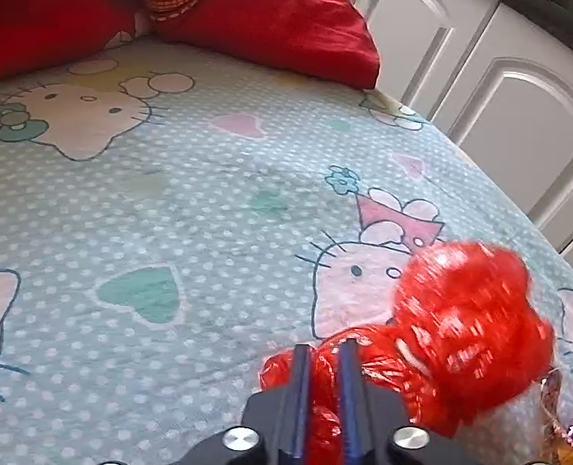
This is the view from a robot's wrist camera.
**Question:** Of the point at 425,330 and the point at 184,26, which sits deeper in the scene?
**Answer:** the point at 184,26

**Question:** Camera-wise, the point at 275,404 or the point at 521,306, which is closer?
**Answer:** the point at 275,404

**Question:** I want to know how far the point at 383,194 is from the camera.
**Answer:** around 9.4 inches

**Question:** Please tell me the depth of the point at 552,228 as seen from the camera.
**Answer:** around 25.3 inches

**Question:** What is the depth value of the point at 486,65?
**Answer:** around 27.6 inches

